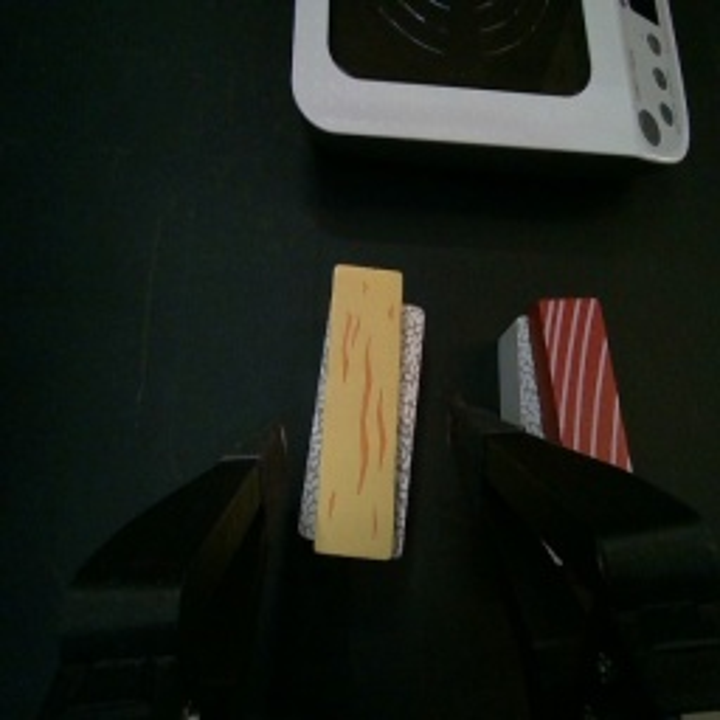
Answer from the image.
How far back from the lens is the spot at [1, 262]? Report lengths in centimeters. That's 17.3 centimeters.
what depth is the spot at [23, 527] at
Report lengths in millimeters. Looks like 155 millimeters.
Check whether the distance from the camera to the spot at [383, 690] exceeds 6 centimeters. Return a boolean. true
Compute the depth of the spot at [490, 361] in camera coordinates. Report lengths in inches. Close to 7.0 inches.
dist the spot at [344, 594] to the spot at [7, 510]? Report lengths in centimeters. approx 12.3 centimeters
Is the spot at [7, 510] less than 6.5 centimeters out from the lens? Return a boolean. false
